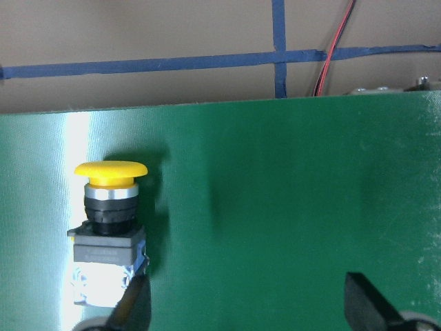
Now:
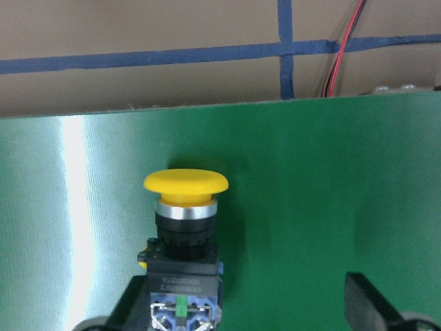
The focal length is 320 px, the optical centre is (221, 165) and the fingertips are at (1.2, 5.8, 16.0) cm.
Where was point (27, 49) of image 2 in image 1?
[52, 56]
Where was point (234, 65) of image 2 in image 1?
[234, 72]
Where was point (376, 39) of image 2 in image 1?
[359, 49]
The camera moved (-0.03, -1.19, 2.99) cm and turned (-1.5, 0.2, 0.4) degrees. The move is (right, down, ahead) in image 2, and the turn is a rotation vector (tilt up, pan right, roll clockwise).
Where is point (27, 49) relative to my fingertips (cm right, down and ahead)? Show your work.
In image 1: (52, 56)
Lens distortion: small
Without the rotation = (52, 56) rotated by (1.5, -0.2, -0.4) degrees = (48, 48)
Disparity in x = 48 - 27 = 21 px
Pixels from centre = 48 - 221 = -173 px
Depth = (focal length × move right - pixels from centre × move ahead) / disparity = (320 × (-0.03) - (-173) × 2.99) / 21 = (-9.6 - (-517.27)) / 21 = 507.67 / 21 = 24.2 cm
Right of the camera = (x - centre x) × depth / focal length = (27 - 221) × 24.2 / 320 = -14.7 cm
Down from the camera = (y - centre y) × depth / focal length = (49 - 165) × 24.2 / 320 = -8.8 cm
From the fingertips = (right, down, depth) - fingertips = (-14.7, -8.8, 24.2) - (1.2, 5.8, 16.0) = (-15.9, -14.6, 8.2) cm
Between the fingers? no
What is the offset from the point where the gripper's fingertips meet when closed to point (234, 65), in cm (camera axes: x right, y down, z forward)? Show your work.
In image 1: (234, 72)
Lens distortion: small
Without the rotation = (234, 72) rotated by (1.5, -0.2, -0.4) degrees = (232, 63)
Disparity in x = 232 - 234 = -2 px, too small to triangulate
Depth ≈ 23.7 cm
Right of the camera = (x - centre x) × depth / focal length = (234 - 221) × 23.7 / 320 = 1.0 cm
Down from the camera = (y - centre y) × depth / focal length = (65 - 165) × 23.7 / 320 = -7.4 cm
From the fingertips = (right, down, depth) - fingertips = (1.0, -7.4, 23.7) - (1.2, 5.8, 16.0) = (-0.2, -13.2, 7.7) cm
Between the fingers? no
